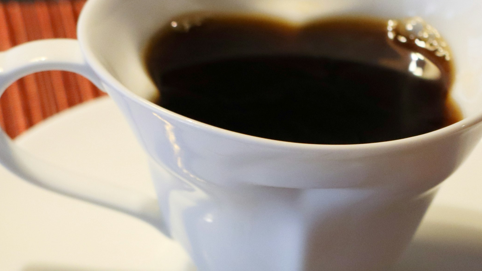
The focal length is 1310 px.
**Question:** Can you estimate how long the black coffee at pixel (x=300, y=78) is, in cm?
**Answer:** Looks like 6.8 cm.

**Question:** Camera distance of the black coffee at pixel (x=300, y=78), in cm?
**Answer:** Looks like 29.6 cm.

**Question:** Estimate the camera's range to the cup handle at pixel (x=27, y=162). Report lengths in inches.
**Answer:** The cup handle at pixel (x=27, y=162) sits about 11.7 in away.

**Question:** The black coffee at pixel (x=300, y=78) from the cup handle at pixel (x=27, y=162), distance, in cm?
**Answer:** 6.5 cm

